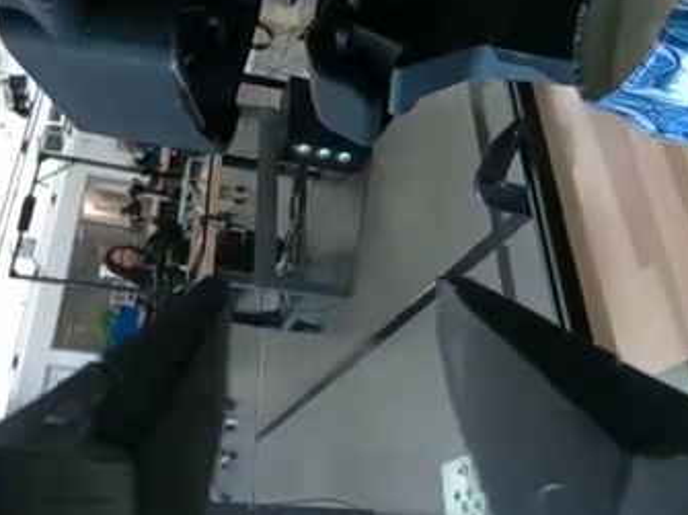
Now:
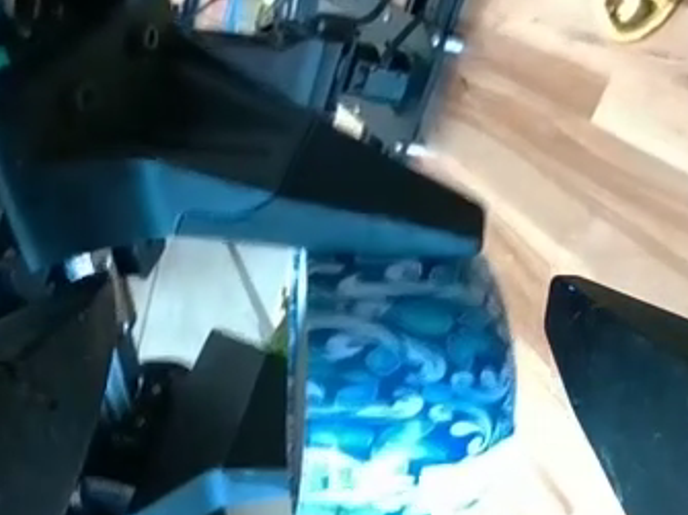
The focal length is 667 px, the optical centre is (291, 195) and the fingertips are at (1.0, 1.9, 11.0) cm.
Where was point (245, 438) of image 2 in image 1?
[517, 22]
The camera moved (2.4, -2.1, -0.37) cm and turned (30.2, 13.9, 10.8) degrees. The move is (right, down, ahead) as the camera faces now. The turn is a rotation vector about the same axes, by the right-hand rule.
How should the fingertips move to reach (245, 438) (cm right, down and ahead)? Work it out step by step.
Match in image 1: (517, 22)
Lens distortion: small
With the camera's turn undone = (517, 22) rotated by (-30.2, -13.9, -10.8) degrees = (343, 359)
Disparity in x = 343 - 245 = 98 px
Pixels from centre = 343 - 291 = 52 px
Depth = (focal length · move right - pixels from centre · move ahead) / disparity = (667 · 2.4 - 52 · (-0.37)) / 98 = (1600.8 - (-19.24)) / 98 = 1620.04 / 98 = 16.5 cm
Right of the camera = (x - centre x) · depth / focal length = (245 - 291) · 16.5 / 667 = -1.1 cm
Down from the camera = (y - centre y) · depth / focal length = (438 - 195) · 16.5 / 667 = 6.0 cm
Offset = (right, down, depth) - fingertips = (-1.1, 6.0, 16.5) - (1.0, 1.9, 11.0) = (-2.1, 4.1, 5.5) cm
Between the fingers? no
